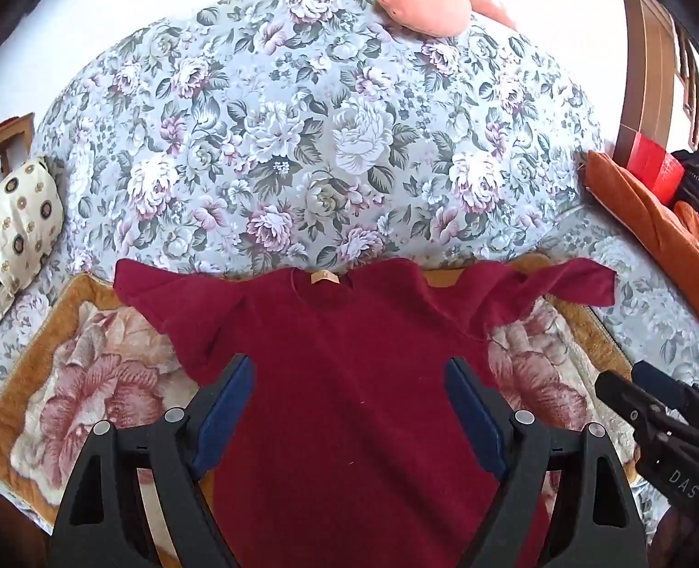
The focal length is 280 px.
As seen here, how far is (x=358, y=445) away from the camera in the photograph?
9.47 inches

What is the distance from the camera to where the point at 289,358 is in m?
0.322

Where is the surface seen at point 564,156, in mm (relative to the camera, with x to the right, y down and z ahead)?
(478, -288, 446)

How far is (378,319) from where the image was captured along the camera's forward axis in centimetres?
38.5

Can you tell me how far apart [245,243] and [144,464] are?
42.5 cm

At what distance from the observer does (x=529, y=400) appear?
0.274m

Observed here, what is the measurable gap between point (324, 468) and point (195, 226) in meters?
0.415

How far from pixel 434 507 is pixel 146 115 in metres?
0.699

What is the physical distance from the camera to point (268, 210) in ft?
1.424

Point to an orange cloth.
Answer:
[649, 218]

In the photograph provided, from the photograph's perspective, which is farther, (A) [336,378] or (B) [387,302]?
(B) [387,302]

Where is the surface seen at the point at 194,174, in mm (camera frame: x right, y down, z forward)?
(-268, -191, 410)

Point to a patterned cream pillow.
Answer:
[19,223]

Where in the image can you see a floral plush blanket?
(92,369)

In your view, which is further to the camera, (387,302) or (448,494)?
(387,302)

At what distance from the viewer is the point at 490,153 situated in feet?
1.477

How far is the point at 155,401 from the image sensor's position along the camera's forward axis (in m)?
0.265

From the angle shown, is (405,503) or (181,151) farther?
(181,151)

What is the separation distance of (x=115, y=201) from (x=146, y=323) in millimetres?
259

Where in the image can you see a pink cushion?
[425,8]

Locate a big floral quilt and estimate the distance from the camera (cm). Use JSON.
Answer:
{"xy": [306, 141], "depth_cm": 42.1}

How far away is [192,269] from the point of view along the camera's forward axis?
454 millimetres
